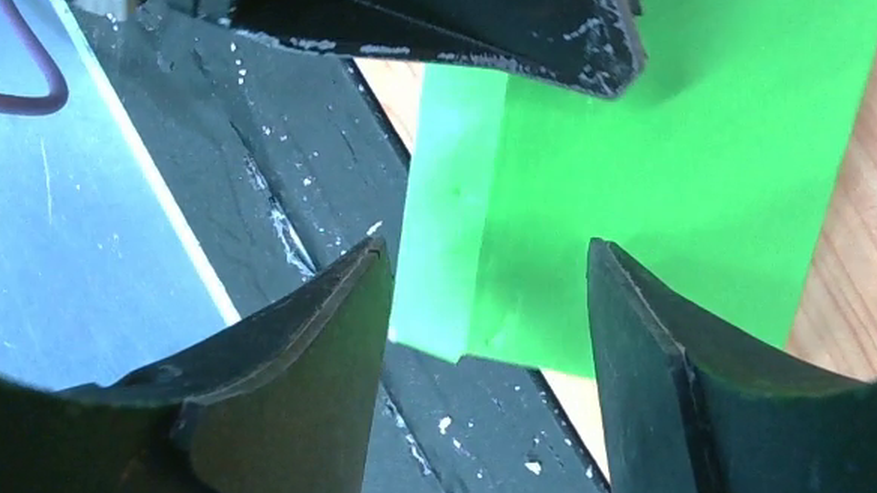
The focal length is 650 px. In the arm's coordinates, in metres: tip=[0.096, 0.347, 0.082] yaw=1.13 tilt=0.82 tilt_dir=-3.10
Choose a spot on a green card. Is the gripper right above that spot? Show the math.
Green card: pixel (687, 170)
Where the gripper would land: (496, 237)
Offset right in the image ≈ 0.043 m
Offset up in the image ≈ 0.018 m
Image right, in the arm's axes = (cos(yaw), sin(yaw)) = (cos(1.13), sin(1.13)) = (0.427, 0.904)
Image up, in the arm's axes = (-sin(yaw), cos(yaw)) = (-0.904, 0.427)
Move = offset right · image right + offset up · image up = 0.043 · (0.427, 0.904) + 0.018 · (-0.904, 0.427) = (0.002, 0.047) m
Goal = tip + move = (0.096, 0.347) + (0.002, 0.047) = (0.098, 0.394) m
Distance to move = √(0.002² + 0.047²) = 0.047 m
Lined up (within 0.02 m)? 0.047 ≥ 0.02, so no
